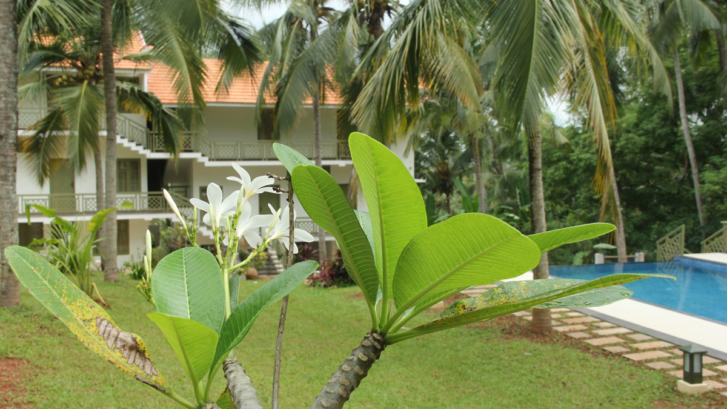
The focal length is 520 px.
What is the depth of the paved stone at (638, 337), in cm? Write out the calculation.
Endpoints: (627, 337), (652, 337)
True size ≈ 32.3 cm
Size in pixels = 652 - 627 = 25 px
Depth = focal length · true size / size in pixels = 520 · 32.3 / 25 = 671.8 cm
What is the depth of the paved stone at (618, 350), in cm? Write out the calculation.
Endpoints: (603, 349), (630, 349)
True size ≈ 32.0 cm
Size in pixels = 630 - 603 = 27 px
Depth = focal length · true size / size in pixels = 520 · 32.0 / 27 = 616.3 cm
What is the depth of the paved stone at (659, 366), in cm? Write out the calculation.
Endpoints: (647, 366), (673, 364)
True size ≈ 28.0 cm
Size in pixels = √((673 - 647)² + (366 - 364)²) = 26 px
Depth = focal length · true size / size in pixels = 520 · 28.0 / 26 = 560.0 cm
